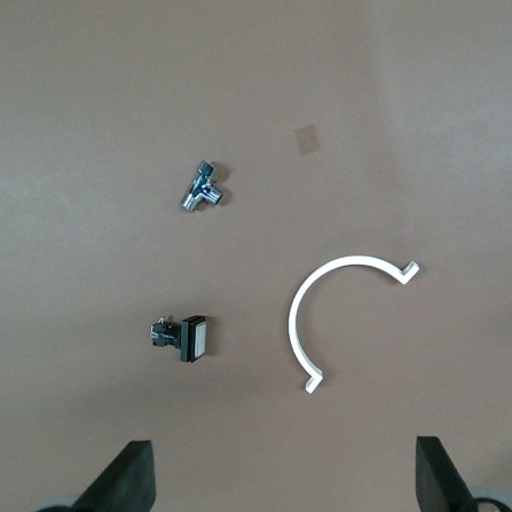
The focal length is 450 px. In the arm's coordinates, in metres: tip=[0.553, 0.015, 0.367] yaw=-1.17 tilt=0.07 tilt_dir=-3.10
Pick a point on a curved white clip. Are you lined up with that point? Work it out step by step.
Curved white clip: at (401, 275)
Where the gripper would land: (314, 283)
Gap right in the image ≈ 0.101 m
Gap up in the image ≈ 0.010 m
Image right, in the arm's axes = (cos(yaw), sin(yaw)) = (cos(-1.17), sin(-1.17)) = (0.390, -0.921)
Image up, in the arm's axes = (-sin(yaw), cos(yaw)) = (0.921, 0.390)
Move = gap right · image right + gap up · image up = 0.101 · (0.390, -0.921) + 0.010 · (0.921, 0.390) = (0.049, -0.089) m
New position = tip + move = (0.553, 0.015) + (0.049, -0.089) = (0.602, -0.074) m
Length of the move = √(0.049² + (-0.089)²) = 0.102 m
Lined up (within 0.02 m)? 0.102 ≥ 0.02, so no
